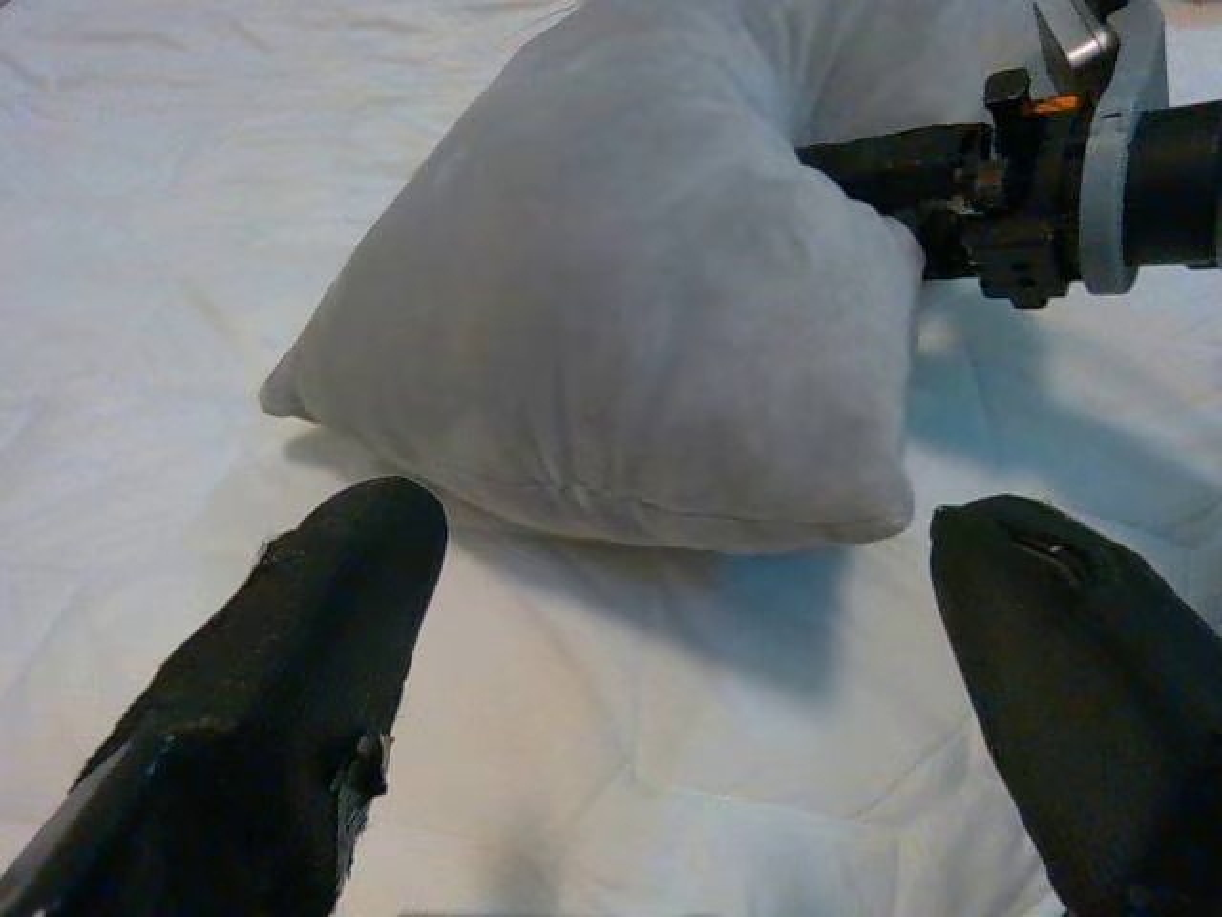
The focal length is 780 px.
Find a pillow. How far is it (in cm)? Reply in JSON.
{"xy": [621, 325], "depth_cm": 20.8}
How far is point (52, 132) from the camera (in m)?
0.586
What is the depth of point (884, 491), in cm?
18.7
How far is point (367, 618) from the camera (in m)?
0.078
